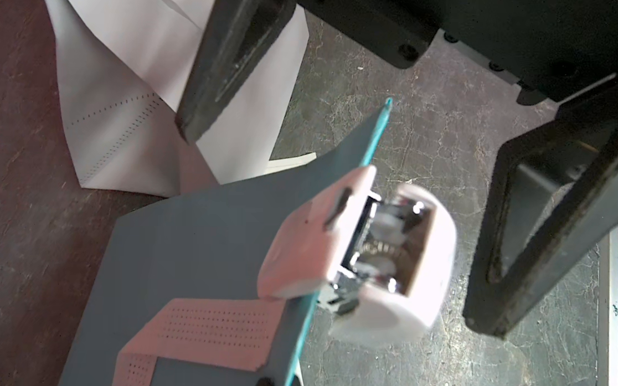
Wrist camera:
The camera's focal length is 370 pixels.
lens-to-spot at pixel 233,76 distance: 11.1 cm
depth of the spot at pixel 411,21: 13.5 cm
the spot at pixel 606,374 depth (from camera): 33.8 cm
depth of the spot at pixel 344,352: 31.4 cm
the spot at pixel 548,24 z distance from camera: 11.0 cm
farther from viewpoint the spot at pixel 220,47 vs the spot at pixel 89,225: the spot at pixel 89,225
